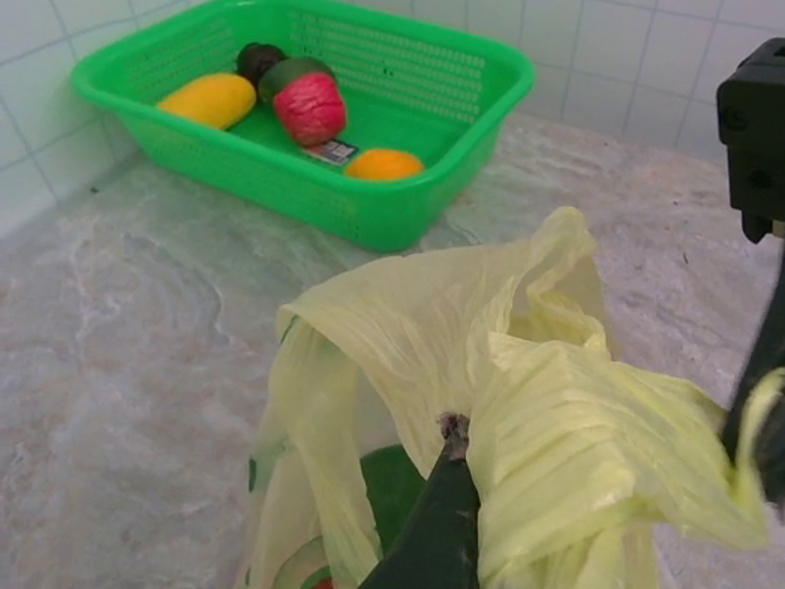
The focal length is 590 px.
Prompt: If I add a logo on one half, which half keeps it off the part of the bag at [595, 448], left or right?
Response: left

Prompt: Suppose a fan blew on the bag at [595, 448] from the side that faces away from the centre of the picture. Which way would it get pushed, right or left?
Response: left

